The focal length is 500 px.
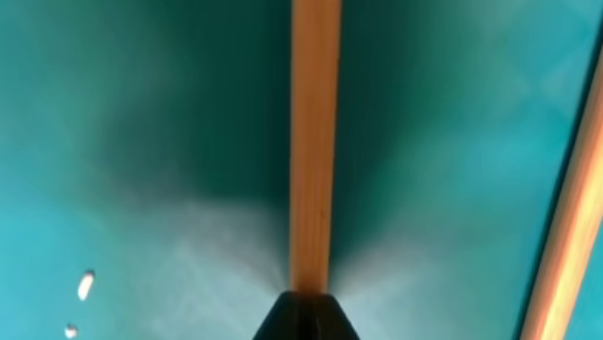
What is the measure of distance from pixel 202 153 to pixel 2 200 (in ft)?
0.136

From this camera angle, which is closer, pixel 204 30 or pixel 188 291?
pixel 204 30

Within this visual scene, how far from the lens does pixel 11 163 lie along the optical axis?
0.309 ft

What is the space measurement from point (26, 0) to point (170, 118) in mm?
30

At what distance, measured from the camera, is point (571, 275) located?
9.9 centimetres

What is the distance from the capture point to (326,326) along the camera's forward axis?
7.9cm

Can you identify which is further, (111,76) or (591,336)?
(591,336)

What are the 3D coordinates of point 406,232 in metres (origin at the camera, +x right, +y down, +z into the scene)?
(0.020, 0.012, 0.098)

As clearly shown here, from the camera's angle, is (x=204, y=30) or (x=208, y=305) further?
(x=208, y=305)

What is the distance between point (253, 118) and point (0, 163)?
4.9cm

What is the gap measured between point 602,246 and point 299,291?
0.060m

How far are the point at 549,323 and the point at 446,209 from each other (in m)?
0.035

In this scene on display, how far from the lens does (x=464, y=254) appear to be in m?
0.100

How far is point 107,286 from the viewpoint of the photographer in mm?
106

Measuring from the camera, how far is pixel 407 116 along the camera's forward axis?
0.087 m

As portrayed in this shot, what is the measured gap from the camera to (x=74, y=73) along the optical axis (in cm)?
8.6

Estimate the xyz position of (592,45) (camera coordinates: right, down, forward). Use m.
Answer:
(0.049, -0.021, 0.082)

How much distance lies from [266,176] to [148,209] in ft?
0.079

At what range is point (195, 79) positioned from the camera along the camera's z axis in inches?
3.36

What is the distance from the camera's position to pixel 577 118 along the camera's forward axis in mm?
88

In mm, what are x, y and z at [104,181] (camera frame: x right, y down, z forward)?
(-37, 2, 95)
